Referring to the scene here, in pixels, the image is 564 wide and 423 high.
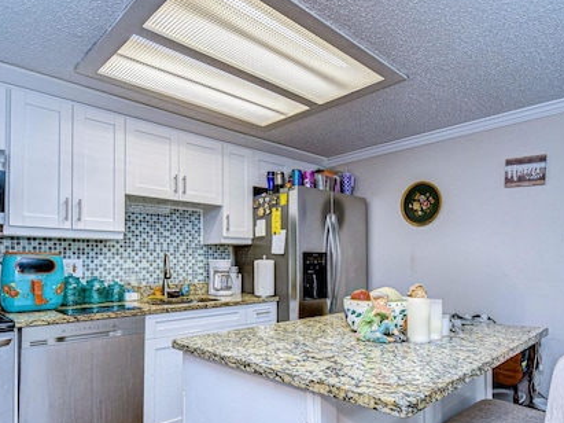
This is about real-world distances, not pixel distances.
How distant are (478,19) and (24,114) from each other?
2.47 meters

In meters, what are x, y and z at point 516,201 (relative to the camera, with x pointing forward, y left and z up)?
(2.75, -1.73, 0.07)

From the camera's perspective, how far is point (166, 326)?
2.52 metres

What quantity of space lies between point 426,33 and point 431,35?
0.10 ft

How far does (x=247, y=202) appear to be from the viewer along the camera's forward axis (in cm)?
347

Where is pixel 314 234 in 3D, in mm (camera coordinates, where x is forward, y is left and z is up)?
(3246, -285, -199)

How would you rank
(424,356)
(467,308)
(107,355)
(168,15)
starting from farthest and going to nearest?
(467,308) → (107,355) → (168,15) → (424,356)

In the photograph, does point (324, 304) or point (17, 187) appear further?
point (324, 304)

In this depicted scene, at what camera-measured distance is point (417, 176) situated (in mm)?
3373

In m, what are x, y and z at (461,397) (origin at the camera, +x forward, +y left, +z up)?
(1.52, -0.75, -0.78)

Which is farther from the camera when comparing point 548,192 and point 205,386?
point 548,192

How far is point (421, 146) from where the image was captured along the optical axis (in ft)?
11.0

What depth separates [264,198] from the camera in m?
3.40

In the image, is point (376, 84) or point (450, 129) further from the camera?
point (450, 129)

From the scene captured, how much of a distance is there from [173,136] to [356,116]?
54.1 inches

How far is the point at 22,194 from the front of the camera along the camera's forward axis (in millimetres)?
2362

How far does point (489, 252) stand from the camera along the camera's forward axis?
2.86m

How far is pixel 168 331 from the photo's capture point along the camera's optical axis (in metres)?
2.52

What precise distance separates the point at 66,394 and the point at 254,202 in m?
1.98

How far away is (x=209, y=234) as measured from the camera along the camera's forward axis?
3.46 m

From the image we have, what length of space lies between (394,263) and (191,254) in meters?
1.82

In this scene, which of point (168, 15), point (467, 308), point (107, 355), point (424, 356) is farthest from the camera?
point (467, 308)

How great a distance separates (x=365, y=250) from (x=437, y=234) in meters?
0.72
